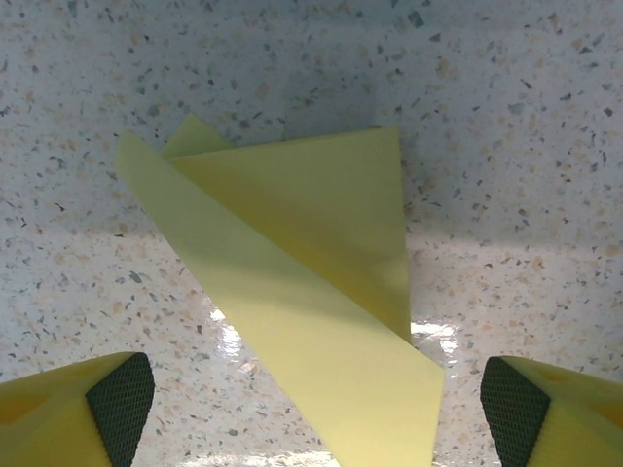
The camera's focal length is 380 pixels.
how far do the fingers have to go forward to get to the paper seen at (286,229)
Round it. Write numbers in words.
four centimetres
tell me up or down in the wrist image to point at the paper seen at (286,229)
up
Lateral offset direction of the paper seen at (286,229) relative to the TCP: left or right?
left
